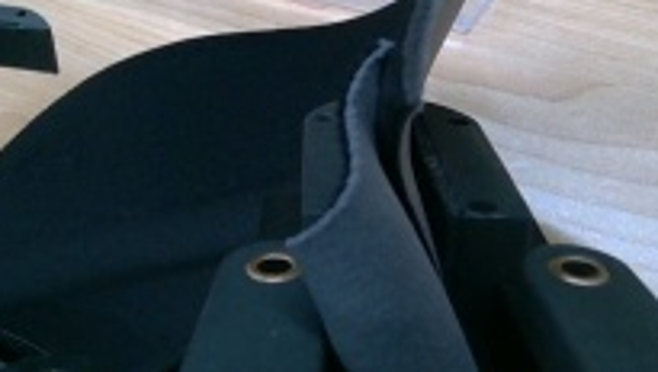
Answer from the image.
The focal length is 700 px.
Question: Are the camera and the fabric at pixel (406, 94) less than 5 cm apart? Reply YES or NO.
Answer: NO.

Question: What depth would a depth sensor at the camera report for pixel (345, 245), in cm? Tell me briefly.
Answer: The image puts pixel (345, 245) at a depth of 6.9 cm.

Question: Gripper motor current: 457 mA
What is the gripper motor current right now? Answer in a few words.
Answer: 457 mA

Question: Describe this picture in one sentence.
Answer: Dark, soft-looking material is bunched up between black gripper parts above a light wood-grain surface.

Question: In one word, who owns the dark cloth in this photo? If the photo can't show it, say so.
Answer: Unknown

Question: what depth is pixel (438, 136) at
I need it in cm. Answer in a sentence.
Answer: In this image, the depth of pixel (438, 136) is roughly 9.8 cm.

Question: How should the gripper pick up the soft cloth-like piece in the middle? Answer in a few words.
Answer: Pinch its edge gently

